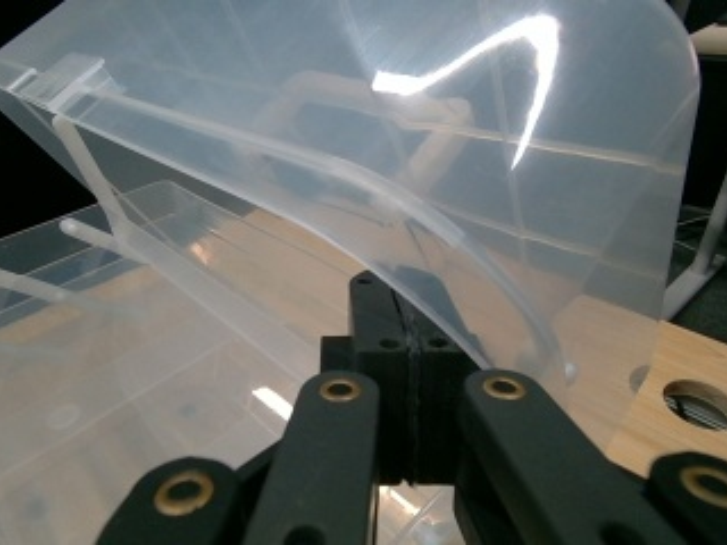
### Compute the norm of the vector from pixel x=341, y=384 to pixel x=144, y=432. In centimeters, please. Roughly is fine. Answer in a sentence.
They're about 30 cm apart.

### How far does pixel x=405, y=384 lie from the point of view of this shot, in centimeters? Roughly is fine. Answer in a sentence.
It's about 8 cm away.

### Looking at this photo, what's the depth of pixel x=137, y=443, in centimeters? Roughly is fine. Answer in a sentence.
That's 31 cm.

